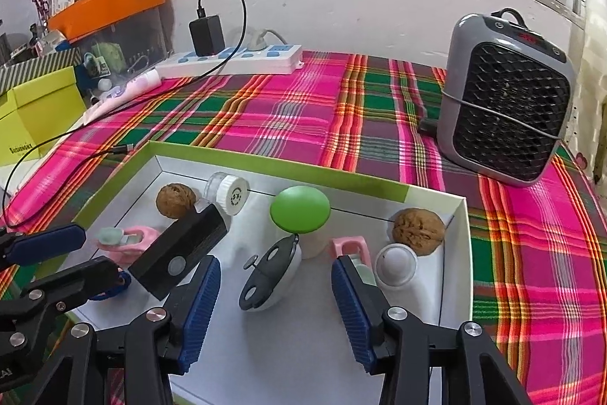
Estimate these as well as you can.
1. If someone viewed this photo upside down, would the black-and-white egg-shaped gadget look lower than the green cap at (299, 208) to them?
no
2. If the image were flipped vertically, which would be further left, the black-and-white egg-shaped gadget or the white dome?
the black-and-white egg-shaped gadget
